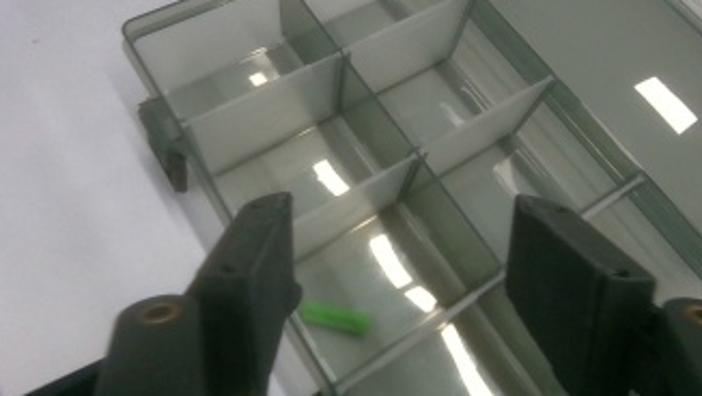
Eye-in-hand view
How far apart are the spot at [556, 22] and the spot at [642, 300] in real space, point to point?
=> 211 mm
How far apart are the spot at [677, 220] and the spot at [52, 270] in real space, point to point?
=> 224 mm
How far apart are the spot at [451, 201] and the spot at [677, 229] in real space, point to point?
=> 81 mm
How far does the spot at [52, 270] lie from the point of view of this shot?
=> 174 mm
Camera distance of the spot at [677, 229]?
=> 159 mm
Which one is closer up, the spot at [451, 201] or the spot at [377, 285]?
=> The spot at [451, 201]
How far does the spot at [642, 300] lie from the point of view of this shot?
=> 68 mm
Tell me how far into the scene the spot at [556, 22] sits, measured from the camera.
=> 239 mm
